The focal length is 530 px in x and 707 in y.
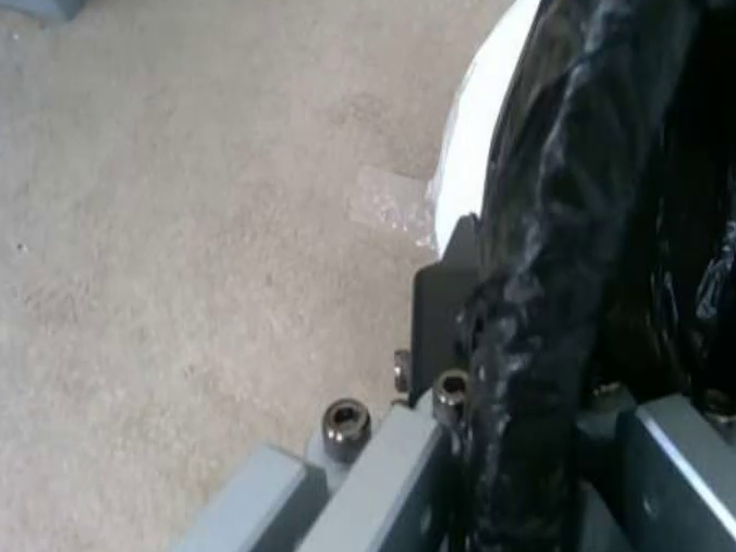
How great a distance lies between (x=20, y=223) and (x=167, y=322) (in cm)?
19.1

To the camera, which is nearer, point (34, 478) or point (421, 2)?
point (34, 478)

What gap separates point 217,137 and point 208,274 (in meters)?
0.112

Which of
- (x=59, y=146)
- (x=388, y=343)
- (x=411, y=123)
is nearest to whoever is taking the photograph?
(x=388, y=343)

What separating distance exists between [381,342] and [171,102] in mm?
301

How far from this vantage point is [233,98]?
0.553 metres

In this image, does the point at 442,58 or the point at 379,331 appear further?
the point at 442,58

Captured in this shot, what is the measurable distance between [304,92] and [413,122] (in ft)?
0.380

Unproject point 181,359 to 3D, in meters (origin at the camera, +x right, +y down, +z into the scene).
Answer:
(-0.159, 0.054, 0.477)

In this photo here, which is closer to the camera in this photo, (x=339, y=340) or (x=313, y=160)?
(x=339, y=340)

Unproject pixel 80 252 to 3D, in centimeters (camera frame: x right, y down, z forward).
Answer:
(-27.2, -1.7, 53.2)

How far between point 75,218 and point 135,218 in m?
0.064

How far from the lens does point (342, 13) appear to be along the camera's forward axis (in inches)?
22.11

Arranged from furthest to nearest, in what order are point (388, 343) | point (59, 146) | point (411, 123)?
1. point (59, 146)
2. point (411, 123)
3. point (388, 343)

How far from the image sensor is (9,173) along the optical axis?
0.578m

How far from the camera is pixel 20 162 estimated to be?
580mm

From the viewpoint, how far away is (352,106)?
0.523 meters

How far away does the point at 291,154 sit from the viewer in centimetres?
52.0

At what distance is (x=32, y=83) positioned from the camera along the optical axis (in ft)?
2.007

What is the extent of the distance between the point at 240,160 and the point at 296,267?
0.109m

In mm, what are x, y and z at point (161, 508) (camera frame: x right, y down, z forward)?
(-162, 138, 441)

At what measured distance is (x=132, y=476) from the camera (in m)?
0.453

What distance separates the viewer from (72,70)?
1.991 feet
